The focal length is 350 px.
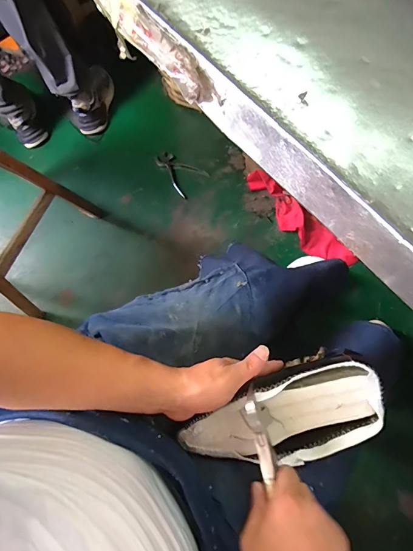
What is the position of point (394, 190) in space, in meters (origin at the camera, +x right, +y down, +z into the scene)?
(0.180, -0.081, 0.335)

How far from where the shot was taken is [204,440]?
0.432m

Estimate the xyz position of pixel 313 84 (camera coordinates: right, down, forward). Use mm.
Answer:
(117, -208, 382)

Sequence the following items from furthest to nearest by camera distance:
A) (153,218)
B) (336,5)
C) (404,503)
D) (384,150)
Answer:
(153,218) → (404,503) → (336,5) → (384,150)

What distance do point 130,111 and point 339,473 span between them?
1.254 m

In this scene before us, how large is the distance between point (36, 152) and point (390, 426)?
53.17 inches

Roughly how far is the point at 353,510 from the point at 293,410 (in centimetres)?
62.7

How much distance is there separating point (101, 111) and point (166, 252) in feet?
1.743

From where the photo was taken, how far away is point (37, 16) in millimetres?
847

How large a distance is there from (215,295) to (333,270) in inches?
8.16

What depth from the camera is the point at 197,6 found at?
442mm

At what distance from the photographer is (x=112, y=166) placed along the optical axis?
4.011 ft

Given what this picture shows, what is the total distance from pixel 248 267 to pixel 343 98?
0.825 feet

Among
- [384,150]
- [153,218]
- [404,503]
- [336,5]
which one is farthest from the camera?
[153,218]

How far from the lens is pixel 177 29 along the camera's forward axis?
0.432 m

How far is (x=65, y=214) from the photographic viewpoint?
1067mm

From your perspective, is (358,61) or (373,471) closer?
(358,61)

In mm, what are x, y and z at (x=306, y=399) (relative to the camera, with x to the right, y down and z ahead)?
(115, 142, 404)

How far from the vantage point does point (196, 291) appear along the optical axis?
0.502 m

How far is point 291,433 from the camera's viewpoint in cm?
41.1

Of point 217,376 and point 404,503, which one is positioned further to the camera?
point 404,503

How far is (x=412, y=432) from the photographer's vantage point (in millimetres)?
837

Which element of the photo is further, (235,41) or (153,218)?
(153,218)
